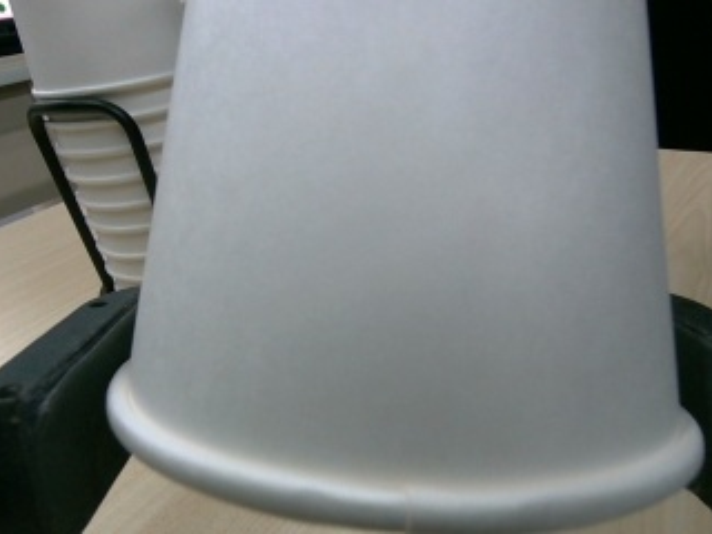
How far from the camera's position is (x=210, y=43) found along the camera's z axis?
61 mm

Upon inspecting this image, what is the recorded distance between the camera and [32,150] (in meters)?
1.475

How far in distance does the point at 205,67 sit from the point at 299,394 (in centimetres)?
4.3

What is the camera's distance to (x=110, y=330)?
0.245ft

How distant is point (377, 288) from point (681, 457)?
4.5cm

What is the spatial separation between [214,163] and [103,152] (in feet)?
0.680

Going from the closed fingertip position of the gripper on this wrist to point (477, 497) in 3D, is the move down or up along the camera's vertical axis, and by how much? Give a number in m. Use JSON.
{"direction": "down", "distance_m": 0.017}

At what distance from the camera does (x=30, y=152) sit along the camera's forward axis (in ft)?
4.818

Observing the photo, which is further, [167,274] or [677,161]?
[677,161]

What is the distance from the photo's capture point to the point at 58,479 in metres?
0.063

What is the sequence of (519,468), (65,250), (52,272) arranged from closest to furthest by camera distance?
1. (519,468)
2. (52,272)
3. (65,250)

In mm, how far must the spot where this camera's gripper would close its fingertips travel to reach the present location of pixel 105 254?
215

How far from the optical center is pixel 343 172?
0.176 ft

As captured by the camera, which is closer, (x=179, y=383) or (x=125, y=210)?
(x=179, y=383)

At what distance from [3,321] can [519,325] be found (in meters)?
0.353

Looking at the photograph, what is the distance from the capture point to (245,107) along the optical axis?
5.7cm

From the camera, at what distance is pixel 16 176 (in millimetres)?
1453

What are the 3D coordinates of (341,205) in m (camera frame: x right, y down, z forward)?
(-0.002, -0.007, 0.054)

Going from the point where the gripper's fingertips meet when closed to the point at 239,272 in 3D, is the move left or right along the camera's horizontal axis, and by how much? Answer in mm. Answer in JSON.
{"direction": "left", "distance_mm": 20}

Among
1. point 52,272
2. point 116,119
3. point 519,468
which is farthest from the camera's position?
point 52,272

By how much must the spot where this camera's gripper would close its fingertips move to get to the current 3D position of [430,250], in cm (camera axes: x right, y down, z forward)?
(0.2, -0.9, -6.1)

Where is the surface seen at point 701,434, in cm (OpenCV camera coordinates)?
(4.9, 2.4, 6.9)

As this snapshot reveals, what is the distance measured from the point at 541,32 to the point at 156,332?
0.060 meters

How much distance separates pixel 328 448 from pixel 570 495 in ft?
0.088

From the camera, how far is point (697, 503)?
0.530 ft

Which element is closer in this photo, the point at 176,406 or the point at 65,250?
the point at 176,406

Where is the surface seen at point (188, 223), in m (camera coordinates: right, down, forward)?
(-0.022, -0.006, 0.061)
